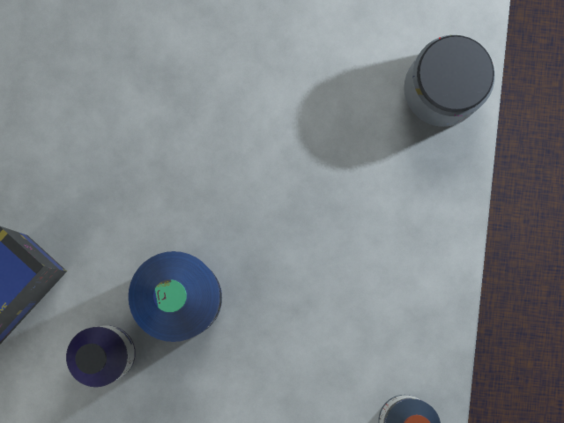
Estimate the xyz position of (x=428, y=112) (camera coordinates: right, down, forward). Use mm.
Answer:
(158, -107, 1730)

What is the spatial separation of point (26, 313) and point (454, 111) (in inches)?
20.36

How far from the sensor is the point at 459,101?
1.686 m

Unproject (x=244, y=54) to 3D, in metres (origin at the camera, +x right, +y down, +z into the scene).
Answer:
(-0.042, -0.177, 1.806)

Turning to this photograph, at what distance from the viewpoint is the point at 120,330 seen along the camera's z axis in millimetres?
1752

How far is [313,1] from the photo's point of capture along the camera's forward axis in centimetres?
181.2

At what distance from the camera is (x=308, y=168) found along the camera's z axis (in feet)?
5.906

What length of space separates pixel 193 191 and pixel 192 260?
0.255 meters

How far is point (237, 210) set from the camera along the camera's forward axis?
1795 millimetres

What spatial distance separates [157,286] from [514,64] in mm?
1332

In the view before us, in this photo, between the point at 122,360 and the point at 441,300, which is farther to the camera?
the point at 441,300

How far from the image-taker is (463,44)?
5.545ft

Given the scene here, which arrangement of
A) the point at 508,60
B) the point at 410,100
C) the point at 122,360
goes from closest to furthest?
the point at 122,360, the point at 410,100, the point at 508,60

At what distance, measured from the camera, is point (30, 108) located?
5.896 feet

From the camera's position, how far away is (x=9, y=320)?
5.507ft

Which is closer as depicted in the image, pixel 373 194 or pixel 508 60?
pixel 373 194

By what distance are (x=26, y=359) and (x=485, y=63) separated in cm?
59.9
